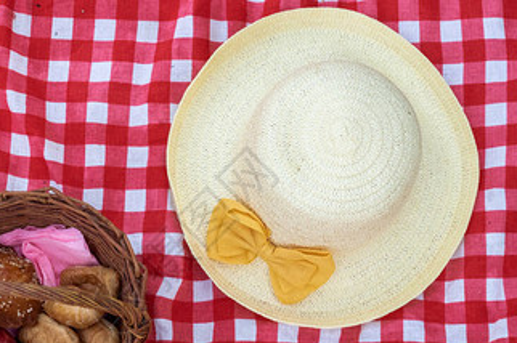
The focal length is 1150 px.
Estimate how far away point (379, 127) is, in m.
1.176
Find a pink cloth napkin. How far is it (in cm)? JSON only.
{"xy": [50, 250], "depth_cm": 131.6}
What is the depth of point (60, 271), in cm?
132.9
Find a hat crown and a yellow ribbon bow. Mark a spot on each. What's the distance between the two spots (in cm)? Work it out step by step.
Hat crown: at (333, 154), depth ~ 117.2 cm
Yellow ribbon bow: at (256, 242), depth ~ 123.7 cm
Difference across the image ~ 11.7 cm
Depth difference = 123.7 - 117.2 = 6.5 cm
Total distance = sqrt(difference across the image**2 + depth difference**2) = sqrt(11.7**2 + 6.5**2) = 13.4 cm
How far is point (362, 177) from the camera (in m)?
1.180
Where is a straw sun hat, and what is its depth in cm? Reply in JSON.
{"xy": [325, 165], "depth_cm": 117.7}
